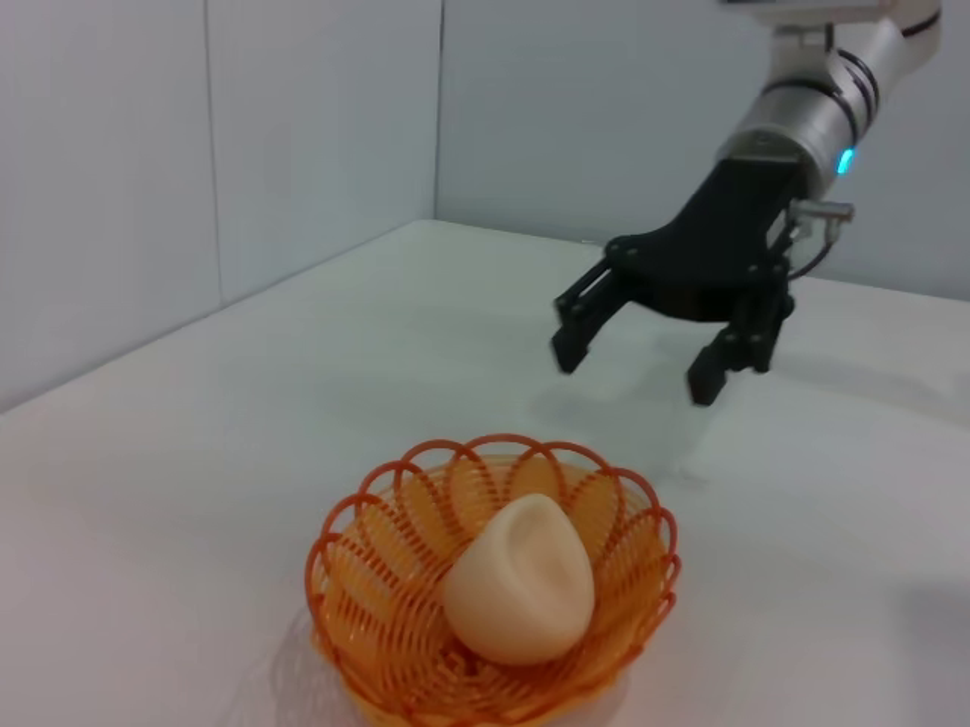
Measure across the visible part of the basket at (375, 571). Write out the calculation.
True span ≈ 12.9 cm
Opposite edges: (305, 580), (675, 580)
Apparent span = 675 - 305 = 370 px
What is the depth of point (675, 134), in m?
0.854
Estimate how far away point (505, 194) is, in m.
0.938
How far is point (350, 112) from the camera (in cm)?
76.1
